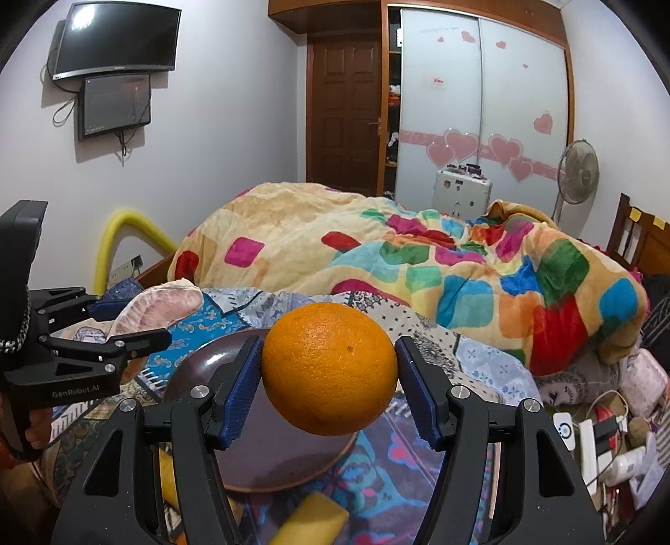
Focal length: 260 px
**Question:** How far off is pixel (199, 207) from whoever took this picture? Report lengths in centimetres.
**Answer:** Around 149.5 centimetres.

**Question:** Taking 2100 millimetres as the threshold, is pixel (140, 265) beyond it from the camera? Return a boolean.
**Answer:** False

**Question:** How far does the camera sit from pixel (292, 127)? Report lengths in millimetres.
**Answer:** It's about 2341 millimetres away.

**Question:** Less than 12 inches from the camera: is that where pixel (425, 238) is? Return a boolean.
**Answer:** False

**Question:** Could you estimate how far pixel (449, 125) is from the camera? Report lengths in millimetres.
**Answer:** The camera is 1484 millimetres from pixel (449, 125).

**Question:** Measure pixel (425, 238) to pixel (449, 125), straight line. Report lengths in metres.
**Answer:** It comes to 1.348 metres.

